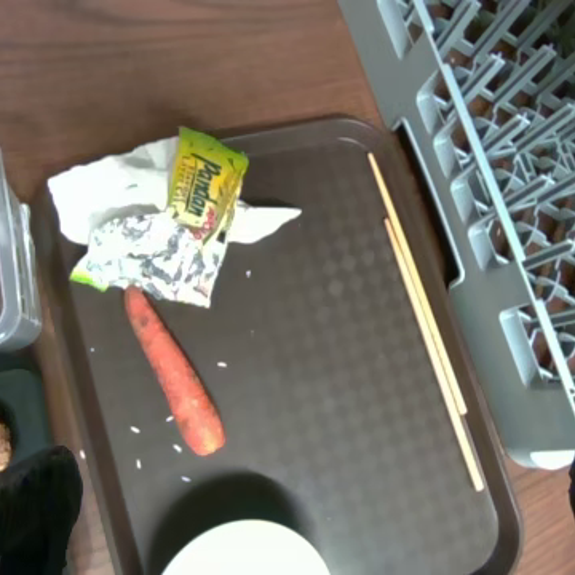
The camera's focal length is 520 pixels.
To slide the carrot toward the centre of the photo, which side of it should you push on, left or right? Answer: Left.
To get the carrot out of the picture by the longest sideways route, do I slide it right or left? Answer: Right.
